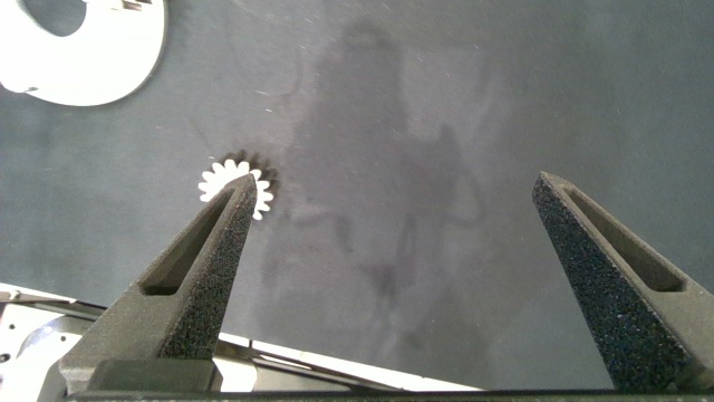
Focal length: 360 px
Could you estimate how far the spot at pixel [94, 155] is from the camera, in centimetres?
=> 27.8 centimetres
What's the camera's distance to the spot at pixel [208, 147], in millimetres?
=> 276 millimetres
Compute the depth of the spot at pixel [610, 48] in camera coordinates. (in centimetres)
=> 25.1 centimetres
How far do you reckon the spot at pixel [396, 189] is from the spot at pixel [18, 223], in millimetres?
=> 315 millimetres
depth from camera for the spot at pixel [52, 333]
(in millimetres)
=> 396 millimetres
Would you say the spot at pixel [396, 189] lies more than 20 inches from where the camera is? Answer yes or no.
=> no
